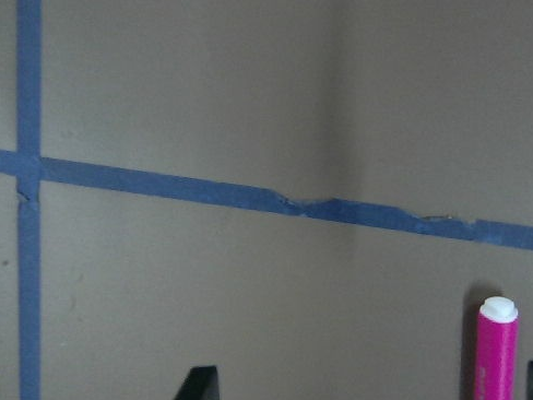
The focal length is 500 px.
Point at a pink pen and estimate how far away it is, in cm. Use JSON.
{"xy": [496, 350], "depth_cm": 20.7}
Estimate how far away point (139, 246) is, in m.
0.216
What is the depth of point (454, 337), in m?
0.218
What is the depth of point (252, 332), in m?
0.223
